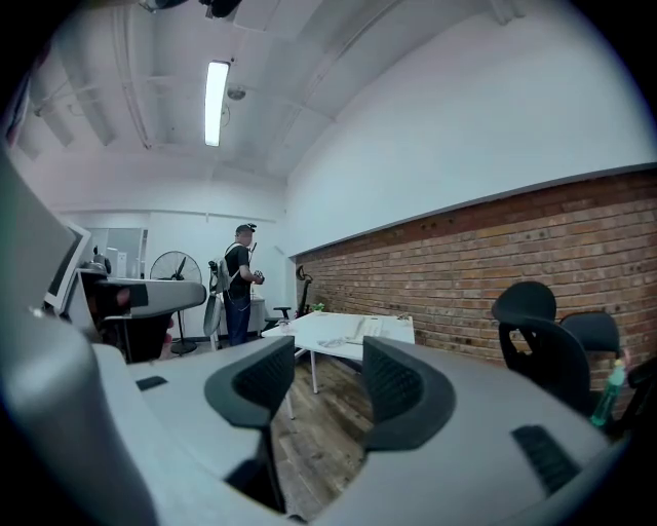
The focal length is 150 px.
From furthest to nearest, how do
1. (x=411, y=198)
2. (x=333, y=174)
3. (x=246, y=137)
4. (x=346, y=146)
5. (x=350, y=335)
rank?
1. (x=246, y=137)
2. (x=333, y=174)
3. (x=346, y=146)
4. (x=411, y=198)
5. (x=350, y=335)

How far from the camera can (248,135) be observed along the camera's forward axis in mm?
1850

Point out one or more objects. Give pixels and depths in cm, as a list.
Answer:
- table (329, 332): 82.1 cm

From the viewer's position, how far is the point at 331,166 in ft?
5.51

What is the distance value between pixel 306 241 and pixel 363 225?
3.524ft

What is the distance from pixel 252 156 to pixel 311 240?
2.02 m

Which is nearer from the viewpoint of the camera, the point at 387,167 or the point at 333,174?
the point at 387,167

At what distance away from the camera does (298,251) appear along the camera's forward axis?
2378 mm

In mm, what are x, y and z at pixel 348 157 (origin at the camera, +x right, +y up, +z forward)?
(218, 1086, 1420)

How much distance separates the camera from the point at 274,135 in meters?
1.91

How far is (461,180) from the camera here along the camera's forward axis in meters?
0.64

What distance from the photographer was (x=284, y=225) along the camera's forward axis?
2945 mm

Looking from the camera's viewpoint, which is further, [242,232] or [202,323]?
[202,323]

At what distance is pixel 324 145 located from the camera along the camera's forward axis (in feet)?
5.96

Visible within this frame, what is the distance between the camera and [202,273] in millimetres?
2094

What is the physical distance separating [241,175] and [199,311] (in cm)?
254.8

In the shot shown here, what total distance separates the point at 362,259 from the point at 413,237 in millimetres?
531

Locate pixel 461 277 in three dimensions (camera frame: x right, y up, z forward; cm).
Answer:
(80.8, -9.2, 76.4)
